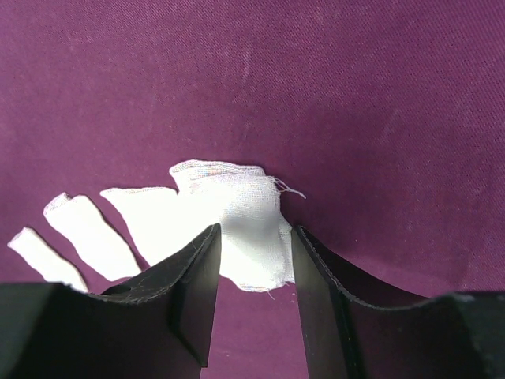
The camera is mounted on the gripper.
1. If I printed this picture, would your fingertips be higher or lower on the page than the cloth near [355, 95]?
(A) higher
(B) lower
(B) lower
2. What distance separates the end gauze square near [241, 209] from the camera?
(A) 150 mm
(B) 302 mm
(A) 150 mm
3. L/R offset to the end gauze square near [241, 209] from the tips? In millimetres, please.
7 mm left
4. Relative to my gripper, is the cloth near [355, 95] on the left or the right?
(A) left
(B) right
(B) right
